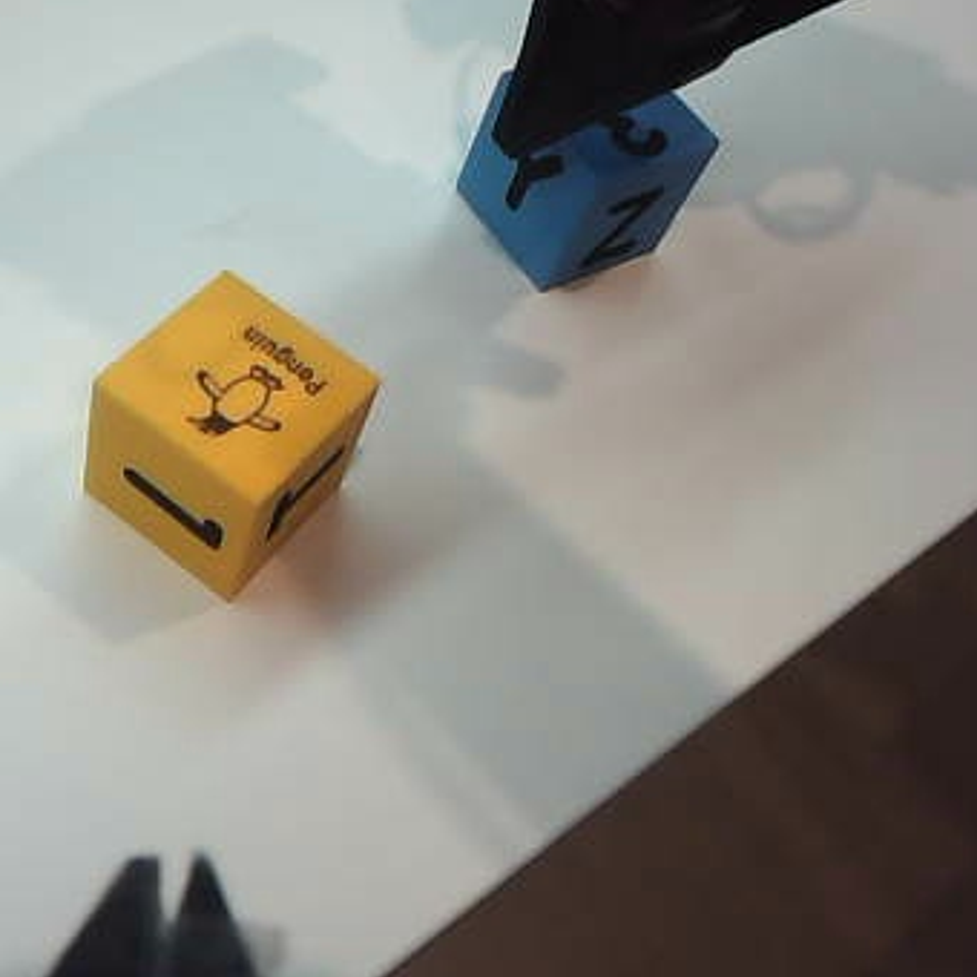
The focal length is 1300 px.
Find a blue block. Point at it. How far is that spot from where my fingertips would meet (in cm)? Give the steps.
Where the fingertips would meet: pixel (169, 911), depth ≈ 9.5 cm
Blue block: pixel (596, 196), depth ≈ 38.3 cm
Ahead = object depth - fingertip depth = 38.3 - 9.5 = 28.8 cm
Right of the fingertips ≈ 9.7 cm
Down from the fingertips ≈ -9.4 cm
Straight-line distance = sqrt(ahead^2 + right^2 + down^2) = sqrt(28.8^2 + 9.7^2 + (-9.4)^2) = 31.8 cm
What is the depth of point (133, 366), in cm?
30.8
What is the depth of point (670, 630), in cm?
35.2
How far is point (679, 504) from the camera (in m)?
0.38
